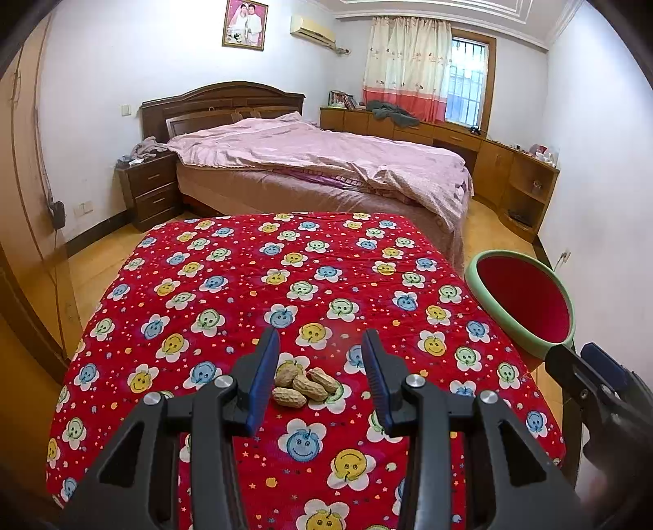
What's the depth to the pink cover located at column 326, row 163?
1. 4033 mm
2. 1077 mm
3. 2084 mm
2
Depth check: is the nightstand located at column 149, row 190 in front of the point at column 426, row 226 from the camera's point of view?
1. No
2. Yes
1
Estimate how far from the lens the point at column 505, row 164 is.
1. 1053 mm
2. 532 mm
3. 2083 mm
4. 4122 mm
3
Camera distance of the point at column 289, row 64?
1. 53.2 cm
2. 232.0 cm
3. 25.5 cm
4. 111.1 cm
2
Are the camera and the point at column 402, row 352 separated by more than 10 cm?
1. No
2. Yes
2
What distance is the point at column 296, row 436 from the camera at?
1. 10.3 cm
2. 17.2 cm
2
